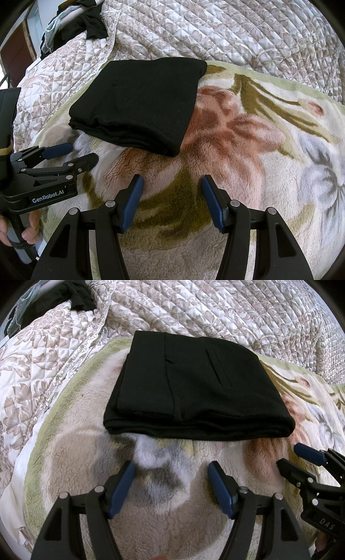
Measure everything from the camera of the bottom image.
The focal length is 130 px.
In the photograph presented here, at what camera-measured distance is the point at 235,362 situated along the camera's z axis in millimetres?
158

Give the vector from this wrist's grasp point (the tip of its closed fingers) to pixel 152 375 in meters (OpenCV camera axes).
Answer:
(-0.019, -0.092, 0.004)

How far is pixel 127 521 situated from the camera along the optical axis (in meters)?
0.08

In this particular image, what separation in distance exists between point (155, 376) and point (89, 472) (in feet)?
0.39

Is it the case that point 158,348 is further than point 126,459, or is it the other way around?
point 158,348

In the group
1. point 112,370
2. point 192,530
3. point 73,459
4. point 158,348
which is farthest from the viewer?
point 112,370

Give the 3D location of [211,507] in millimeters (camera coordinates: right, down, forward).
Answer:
(34, 68, 95)

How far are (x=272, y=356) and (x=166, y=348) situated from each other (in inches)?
16.71

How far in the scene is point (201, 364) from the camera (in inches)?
6.10

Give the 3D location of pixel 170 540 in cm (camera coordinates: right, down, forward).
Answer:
(-0.1, 8.8, 7.6)

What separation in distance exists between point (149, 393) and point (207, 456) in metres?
0.08

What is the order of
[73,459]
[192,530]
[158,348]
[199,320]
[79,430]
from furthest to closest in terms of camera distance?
[199,320], [158,348], [79,430], [73,459], [192,530]

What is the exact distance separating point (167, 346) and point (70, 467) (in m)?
0.19

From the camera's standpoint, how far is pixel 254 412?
10.6 centimetres

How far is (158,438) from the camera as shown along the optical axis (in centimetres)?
13.5

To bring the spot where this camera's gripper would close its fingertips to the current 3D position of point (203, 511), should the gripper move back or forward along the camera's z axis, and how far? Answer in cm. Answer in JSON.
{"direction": "back", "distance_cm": 3.8}

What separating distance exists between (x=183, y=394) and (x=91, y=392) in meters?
0.13

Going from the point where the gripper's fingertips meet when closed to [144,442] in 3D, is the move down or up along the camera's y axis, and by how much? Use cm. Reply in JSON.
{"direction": "up", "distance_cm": 2.0}

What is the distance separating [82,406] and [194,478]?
0.510 ft

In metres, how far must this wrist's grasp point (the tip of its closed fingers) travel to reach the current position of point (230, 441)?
0.07

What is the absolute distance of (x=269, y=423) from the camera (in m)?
0.11

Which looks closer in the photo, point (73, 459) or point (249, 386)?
point (73, 459)

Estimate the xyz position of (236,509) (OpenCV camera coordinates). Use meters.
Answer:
(0.039, 0.048, 0.060)

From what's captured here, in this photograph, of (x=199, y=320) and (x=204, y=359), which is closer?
(x=204, y=359)

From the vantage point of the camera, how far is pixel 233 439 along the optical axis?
12.9 cm

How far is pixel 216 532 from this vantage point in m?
0.08

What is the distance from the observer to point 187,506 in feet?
0.31
